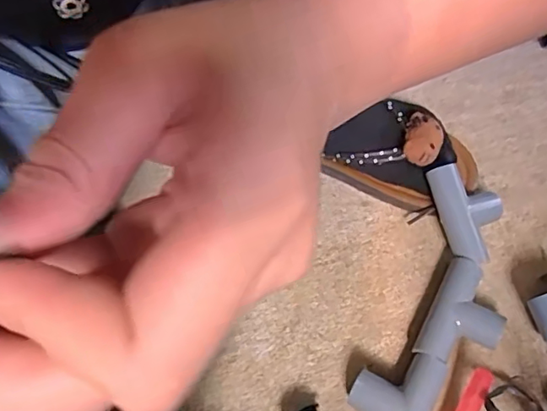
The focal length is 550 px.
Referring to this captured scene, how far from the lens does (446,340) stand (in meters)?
0.410

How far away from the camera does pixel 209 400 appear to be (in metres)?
0.445

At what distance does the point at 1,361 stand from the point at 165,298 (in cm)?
3.3

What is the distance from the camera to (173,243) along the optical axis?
0.309 ft

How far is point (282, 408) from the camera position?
433mm

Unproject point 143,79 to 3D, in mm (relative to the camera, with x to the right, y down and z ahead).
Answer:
(-26, -27, 117)

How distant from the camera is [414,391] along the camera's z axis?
0.393 meters

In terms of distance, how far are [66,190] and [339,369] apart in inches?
14.45

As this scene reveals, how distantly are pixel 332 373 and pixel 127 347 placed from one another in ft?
1.231

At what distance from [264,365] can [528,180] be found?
29.9 centimetres

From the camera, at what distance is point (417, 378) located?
1.306 feet

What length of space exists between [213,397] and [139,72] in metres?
0.375

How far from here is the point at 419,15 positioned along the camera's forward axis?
16.4cm

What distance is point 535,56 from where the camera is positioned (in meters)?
0.577

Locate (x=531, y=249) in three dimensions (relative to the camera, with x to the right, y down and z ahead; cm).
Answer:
(23.0, 3.9, 46.5)

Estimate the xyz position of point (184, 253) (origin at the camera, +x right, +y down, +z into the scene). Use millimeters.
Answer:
(-14, 8, 93)

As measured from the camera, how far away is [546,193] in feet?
1.612

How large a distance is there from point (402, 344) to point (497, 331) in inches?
3.02
